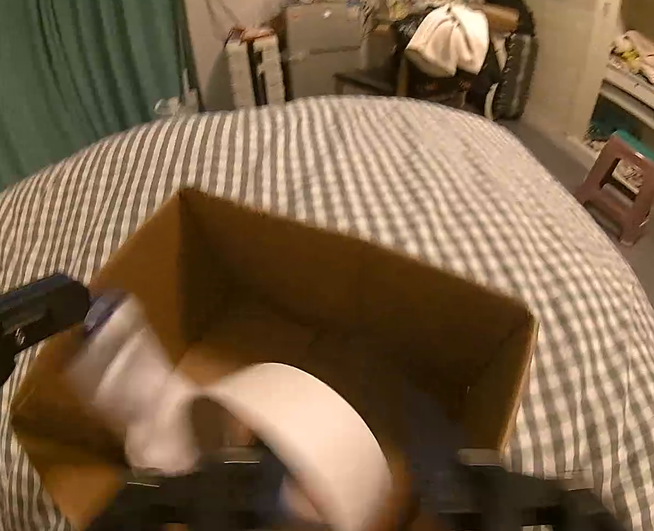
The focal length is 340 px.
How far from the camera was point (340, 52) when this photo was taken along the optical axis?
63.90 inches

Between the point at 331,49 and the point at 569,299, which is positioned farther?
the point at 331,49

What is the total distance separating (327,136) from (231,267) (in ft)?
0.869

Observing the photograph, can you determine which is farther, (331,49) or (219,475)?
(331,49)

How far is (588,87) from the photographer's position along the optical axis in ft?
4.787

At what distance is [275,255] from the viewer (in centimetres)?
19.6

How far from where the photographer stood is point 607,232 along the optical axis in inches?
48.44

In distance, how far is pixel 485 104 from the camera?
1.938 meters

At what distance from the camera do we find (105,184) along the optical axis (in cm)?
34.9

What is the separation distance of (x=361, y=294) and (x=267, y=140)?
0.304 m

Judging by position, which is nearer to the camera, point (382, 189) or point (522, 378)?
point (522, 378)

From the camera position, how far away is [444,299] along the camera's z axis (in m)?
0.152

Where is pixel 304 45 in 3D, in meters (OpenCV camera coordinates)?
(-0.146, -1.184, 1.521)

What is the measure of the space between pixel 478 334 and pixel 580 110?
7.929 feet

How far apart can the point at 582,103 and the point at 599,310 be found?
225.6cm

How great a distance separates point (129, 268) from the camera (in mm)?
179

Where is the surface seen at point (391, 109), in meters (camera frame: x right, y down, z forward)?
(0.097, -0.255, 0.500)

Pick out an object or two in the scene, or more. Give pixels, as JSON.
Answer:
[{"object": "roll", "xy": [316, 419]}, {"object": "bottle", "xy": [136, 375]}]
